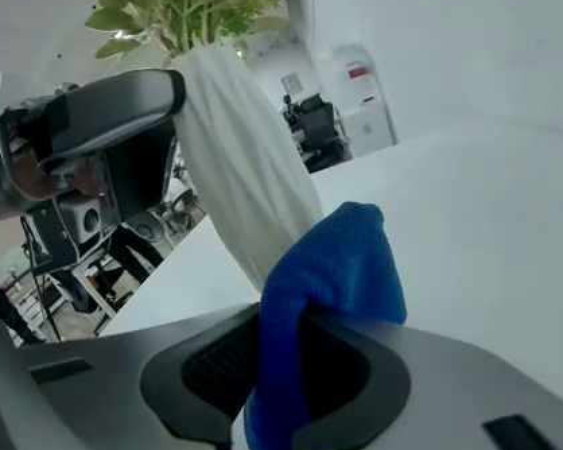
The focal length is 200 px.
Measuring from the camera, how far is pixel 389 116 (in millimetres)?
1210

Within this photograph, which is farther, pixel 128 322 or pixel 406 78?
pixel 406 78

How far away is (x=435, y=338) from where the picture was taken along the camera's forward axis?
0.06 m

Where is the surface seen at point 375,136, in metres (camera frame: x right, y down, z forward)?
(0.691, -0.637, 1.321)

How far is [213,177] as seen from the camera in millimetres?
102

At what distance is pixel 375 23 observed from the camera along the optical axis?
2.414ft

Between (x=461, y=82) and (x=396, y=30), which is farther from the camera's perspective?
(x=396, y=30)

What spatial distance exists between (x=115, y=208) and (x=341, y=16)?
199.0cm

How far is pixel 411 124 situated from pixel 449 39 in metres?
0.61

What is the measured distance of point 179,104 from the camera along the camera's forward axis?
0.281 ft

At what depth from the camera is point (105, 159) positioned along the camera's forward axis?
0.13 metres

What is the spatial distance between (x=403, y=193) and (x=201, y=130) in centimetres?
31.7

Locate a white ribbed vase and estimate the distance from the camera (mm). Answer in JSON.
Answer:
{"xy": [244, 174], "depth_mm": 99}

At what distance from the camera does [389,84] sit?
97.5 cm

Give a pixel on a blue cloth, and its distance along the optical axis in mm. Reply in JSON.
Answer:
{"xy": [322, 294], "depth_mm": 92}

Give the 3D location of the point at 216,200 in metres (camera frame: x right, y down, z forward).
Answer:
(-0.036, -0.013, 0.107)

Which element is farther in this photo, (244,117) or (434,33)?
(434,33)

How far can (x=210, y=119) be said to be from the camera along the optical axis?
0.295ft

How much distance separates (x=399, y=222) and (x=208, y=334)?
257 mm
